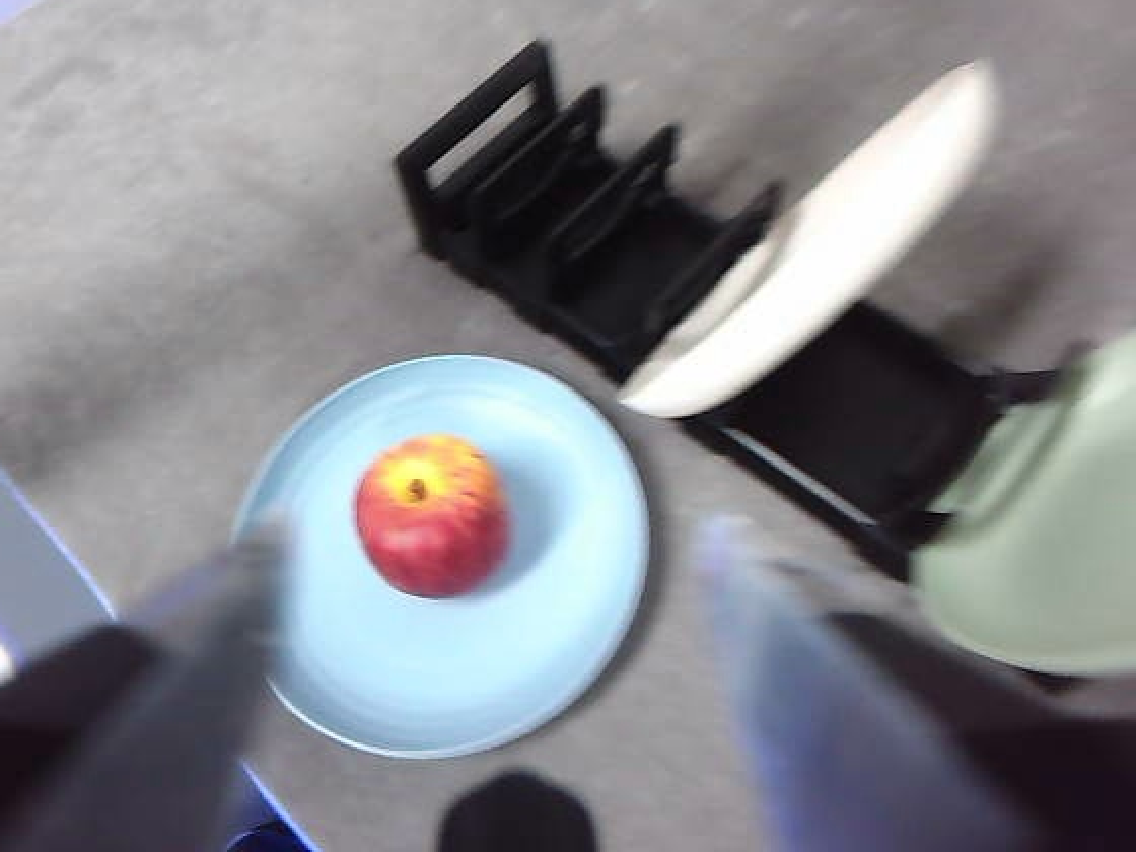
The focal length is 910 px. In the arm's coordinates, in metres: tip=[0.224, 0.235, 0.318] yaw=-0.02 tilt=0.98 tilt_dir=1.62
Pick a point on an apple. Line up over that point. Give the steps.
Apple: at (431, 514)
Going straight down, the gripper lands at: (560, 821)
Offset right in the image ≈ -0.052 m
Offset up in the image ≈ 0.115 m
Image right, in the arm's axes = (cos(yaw), sin(yaw)) = (cos(-0.02), sin(-0.02)) = (1.000, -0.020)
Image up, in the arm's axes = (-sin(yaw), cos(yaw)) = (0.020, 1.000)
Move = offset right · image right + offset up · image up = -0.052 · (1.000, -0.020) + 0.115 · (0.020, 1.000) = (-0.050, 0.116) m
Goal = tip + move = (0.224, 0.235) + (-0.050, 0.116) = (0.174, 0.351) m
Length of the move = √((-0.050)² + 0.116²) = 0.126 m
Lined up before moving (within 0.02 m)? 0.126 ≥ 0.02, so no
